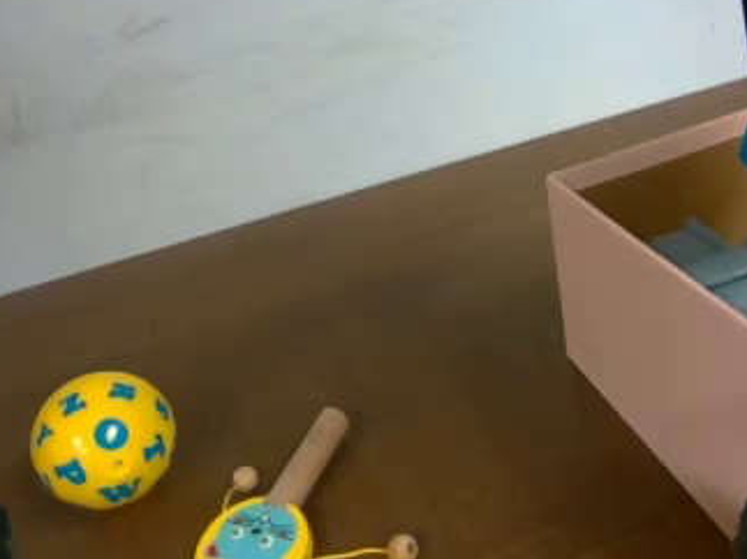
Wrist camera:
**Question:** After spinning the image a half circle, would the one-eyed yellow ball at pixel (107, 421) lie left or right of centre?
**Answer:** right

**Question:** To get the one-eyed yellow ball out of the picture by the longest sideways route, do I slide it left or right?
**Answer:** right

